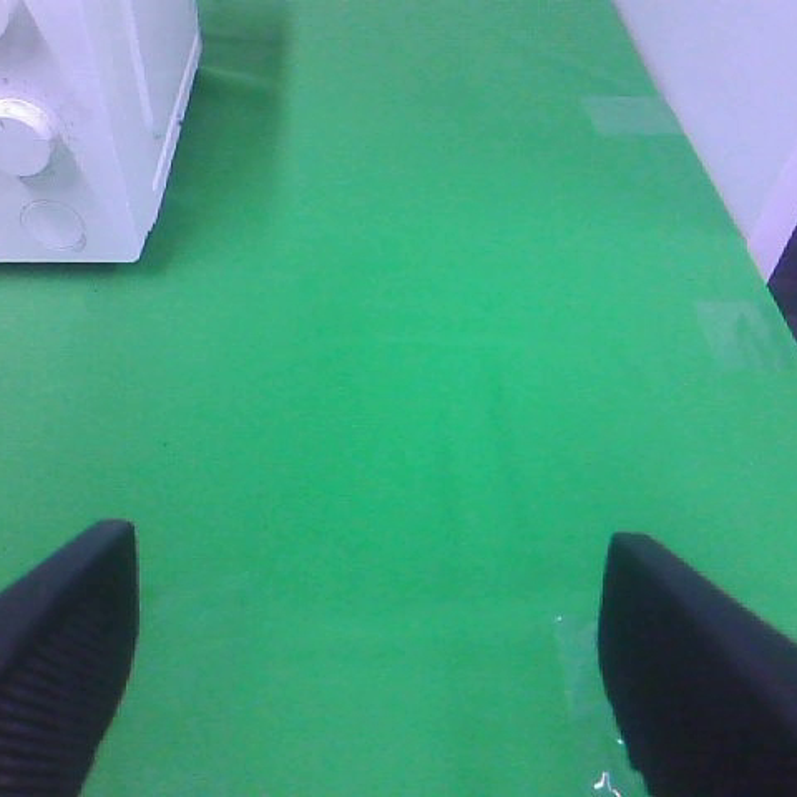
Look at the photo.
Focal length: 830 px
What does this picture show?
It shows a mostly empty green surface seen between two dark gripper fingers, with part of a white object at the upper left.
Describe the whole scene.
A flat green surface fills most of the view, with pieces of clear tape along its right side. A white boxy object with round details on its face stands at the upper left, and a pale surface is visible at the upper right. Two dark, ridged gripper fingers reach in from the lower corners.
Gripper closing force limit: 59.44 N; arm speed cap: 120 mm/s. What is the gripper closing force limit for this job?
The gripper closing force limit is 59.44 N.
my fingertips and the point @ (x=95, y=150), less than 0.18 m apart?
no
